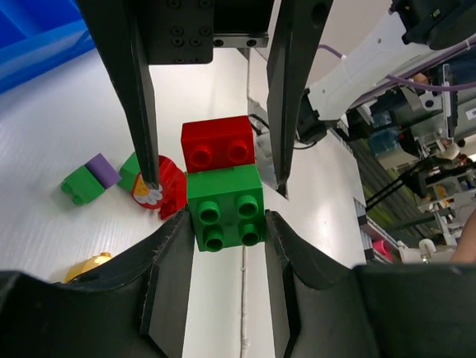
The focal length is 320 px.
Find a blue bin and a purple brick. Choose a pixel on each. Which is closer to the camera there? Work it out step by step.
Blue bin: pixel (30, 26), depth ≈ 35.8 cm
Purple brick: pixel (98, 166), depth ≈ 30.6 cm
Comparison: 30.6 < 35.8
Answer: purple brick
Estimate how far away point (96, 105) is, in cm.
39.3
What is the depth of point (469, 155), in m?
4.674
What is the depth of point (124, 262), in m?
0.087
